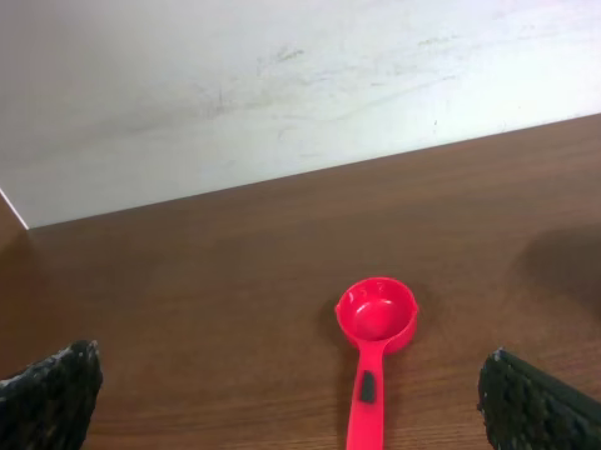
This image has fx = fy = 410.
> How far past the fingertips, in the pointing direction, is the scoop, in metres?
0.195m.
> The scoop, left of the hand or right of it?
Right.
